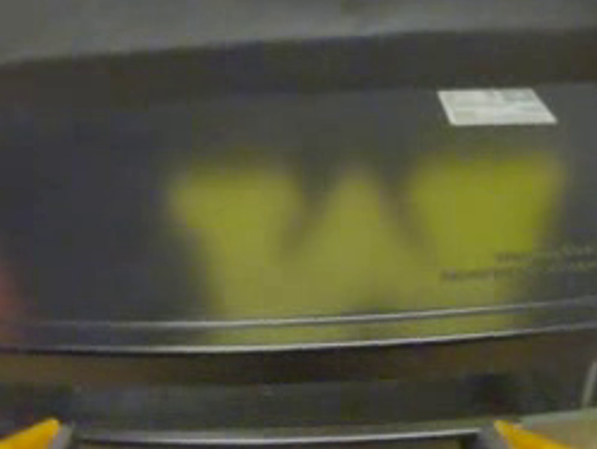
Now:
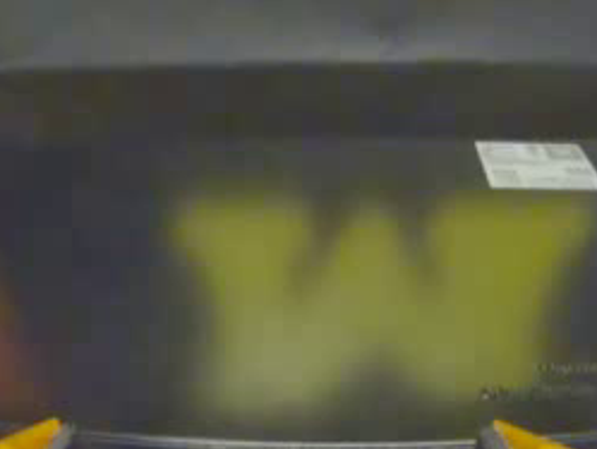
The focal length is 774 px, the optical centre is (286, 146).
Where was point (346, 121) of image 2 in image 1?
[325, 94]
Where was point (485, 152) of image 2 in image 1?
[447, 99]
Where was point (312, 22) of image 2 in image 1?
[288, 4]
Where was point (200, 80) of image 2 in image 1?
[186, 62]
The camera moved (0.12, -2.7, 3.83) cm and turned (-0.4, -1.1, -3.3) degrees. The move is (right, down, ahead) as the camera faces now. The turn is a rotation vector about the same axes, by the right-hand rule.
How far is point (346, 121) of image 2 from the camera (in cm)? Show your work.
Match in image 1: (325, 94)
Lens distortion: too large to triangulate
Depth by eye ≈ 56.5 cm
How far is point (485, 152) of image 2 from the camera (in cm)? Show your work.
Match in image 1: (447, 99)
Lens distortion: too large to triangulate
Depth by eye ≈ 34.5 cm
